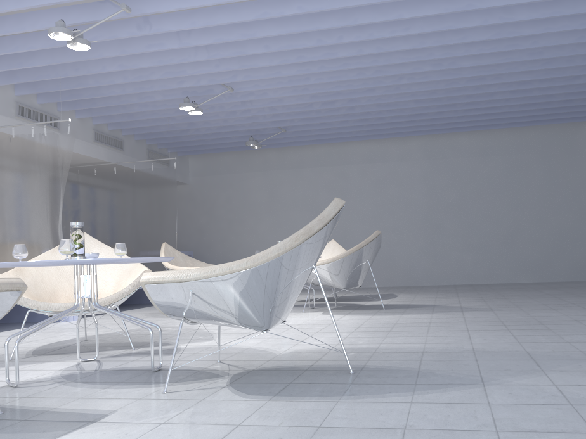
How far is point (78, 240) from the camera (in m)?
2.656
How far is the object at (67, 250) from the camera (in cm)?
243.5
